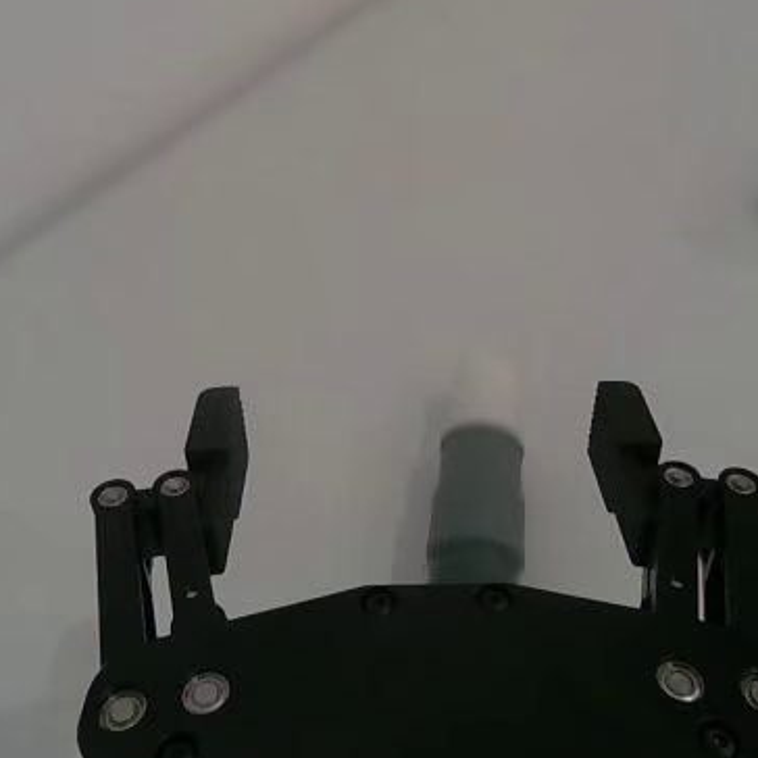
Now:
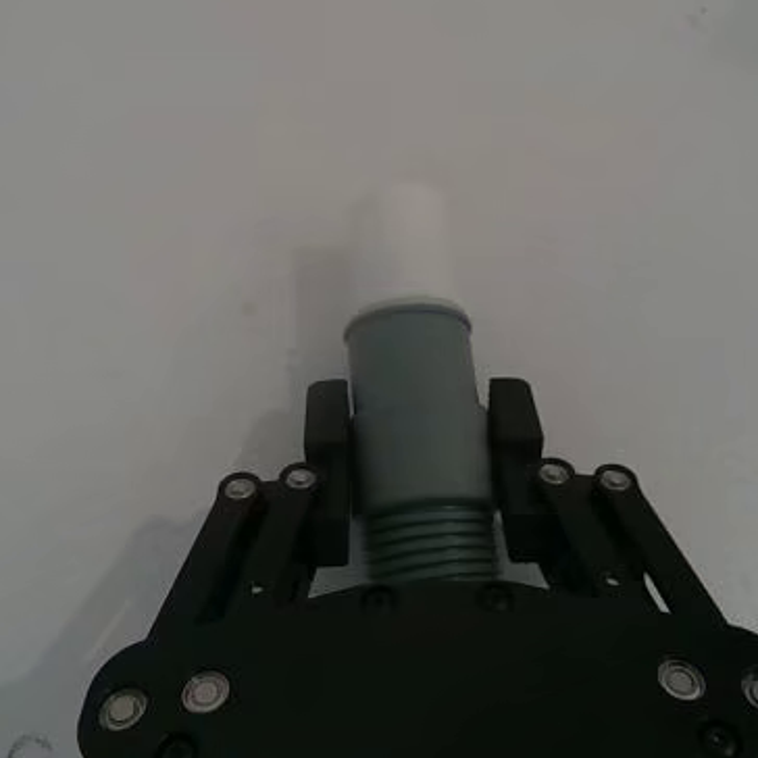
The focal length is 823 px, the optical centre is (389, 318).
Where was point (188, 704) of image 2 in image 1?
on the gripper
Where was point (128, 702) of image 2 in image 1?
on the gripper
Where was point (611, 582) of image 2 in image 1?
on the gripper
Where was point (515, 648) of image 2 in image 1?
on the gripper
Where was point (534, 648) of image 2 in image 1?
on the gripper
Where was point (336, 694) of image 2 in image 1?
on the gripper
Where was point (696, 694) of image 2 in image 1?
on the gripper
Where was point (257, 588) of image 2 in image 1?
on the gripper
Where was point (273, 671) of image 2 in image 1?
on the gripper
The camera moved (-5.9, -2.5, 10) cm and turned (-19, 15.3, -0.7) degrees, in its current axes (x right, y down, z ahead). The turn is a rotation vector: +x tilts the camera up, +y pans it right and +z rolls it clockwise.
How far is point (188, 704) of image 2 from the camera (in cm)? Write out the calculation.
Match in image 1: it moves with the camera, so can't triangulate
Estimated depth ≈ 9.7 cm
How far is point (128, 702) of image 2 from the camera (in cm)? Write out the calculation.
Match in image 1: it moves with the camera, so can't triangulate
Estimated depth ≈ 9.8 cm
